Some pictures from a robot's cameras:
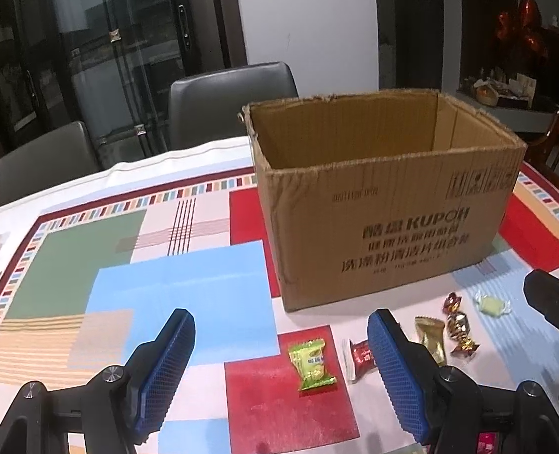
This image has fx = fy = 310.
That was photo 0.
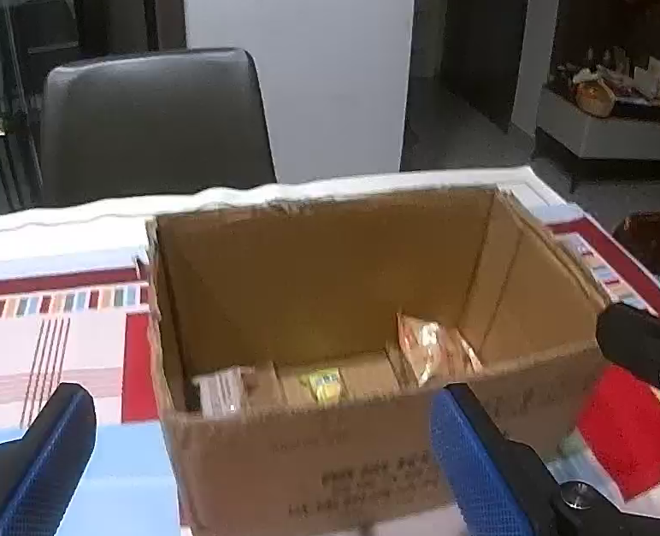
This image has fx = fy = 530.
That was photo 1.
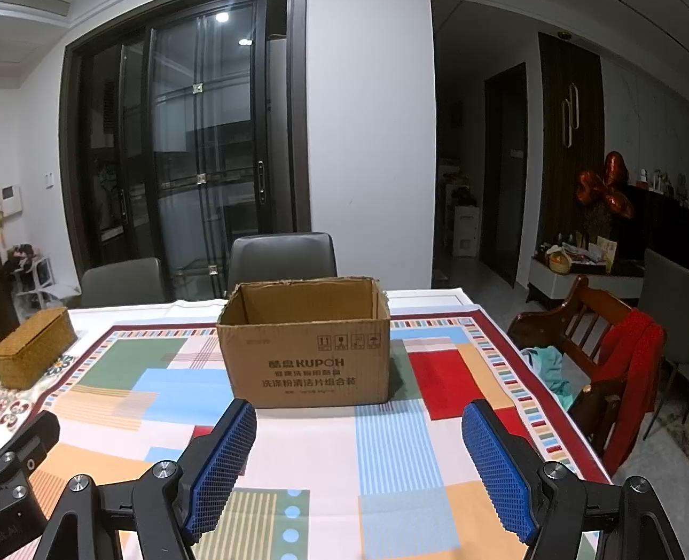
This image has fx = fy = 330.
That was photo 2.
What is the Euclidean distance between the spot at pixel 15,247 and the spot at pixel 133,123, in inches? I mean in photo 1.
13.9 inches.

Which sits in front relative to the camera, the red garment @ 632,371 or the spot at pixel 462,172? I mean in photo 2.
The red garment @ 632,371.

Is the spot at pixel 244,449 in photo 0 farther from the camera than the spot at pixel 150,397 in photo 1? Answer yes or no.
No.

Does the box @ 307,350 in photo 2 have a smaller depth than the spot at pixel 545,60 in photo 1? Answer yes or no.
Yes.

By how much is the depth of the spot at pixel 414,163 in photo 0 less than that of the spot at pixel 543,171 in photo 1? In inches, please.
86.4 inches.

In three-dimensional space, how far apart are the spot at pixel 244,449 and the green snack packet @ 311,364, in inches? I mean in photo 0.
3.4 inches.

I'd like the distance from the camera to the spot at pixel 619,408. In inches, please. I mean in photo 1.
15.0 inches.

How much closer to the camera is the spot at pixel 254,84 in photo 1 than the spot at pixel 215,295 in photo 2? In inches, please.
38.3 inches.

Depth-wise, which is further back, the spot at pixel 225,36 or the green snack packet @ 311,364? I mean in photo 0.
The spot at pixel 225,36.

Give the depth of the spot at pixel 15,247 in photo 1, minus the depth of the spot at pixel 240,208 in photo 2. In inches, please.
-44.1 inches.

